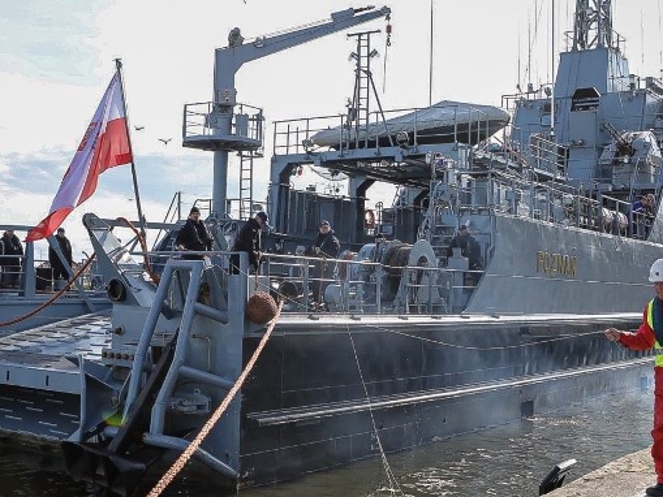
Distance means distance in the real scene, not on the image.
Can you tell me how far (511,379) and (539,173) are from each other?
463 centimetres

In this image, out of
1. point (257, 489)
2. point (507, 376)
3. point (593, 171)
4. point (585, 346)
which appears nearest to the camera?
point (257, 489)

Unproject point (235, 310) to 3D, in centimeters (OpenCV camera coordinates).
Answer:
(-90, 58, 824)

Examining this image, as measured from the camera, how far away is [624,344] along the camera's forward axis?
6431 millimetres

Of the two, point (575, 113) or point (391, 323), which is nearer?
point (391, 323)

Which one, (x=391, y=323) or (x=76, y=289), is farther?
(x=76, y=289)

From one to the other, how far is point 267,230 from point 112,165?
5285 mm

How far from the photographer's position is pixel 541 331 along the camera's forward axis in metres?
13.6

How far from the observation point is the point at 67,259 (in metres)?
14.0

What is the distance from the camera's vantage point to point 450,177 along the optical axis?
12.6m

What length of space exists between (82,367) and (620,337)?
4.89 metres

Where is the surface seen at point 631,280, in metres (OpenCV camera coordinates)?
(5.61, 0.59, 16.79)

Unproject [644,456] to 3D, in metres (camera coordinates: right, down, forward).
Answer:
(2.59, 1.72, 7.49)

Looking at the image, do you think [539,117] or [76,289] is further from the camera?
[539,117]

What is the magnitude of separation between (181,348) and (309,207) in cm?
841

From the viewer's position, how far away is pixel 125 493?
7.76 meters

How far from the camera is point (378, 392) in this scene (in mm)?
10067

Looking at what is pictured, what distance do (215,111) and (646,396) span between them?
9.68 metres

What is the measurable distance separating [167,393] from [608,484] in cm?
373

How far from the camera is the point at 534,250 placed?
13374 mm

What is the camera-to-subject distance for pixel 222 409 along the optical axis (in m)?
7.48

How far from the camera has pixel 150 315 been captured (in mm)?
8158

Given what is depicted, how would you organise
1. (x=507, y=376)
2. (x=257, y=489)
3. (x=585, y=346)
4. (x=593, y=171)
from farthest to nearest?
(x=593, y=171) > (x=585, y=346) > (x=507, y=376) > (x=257, y=489)
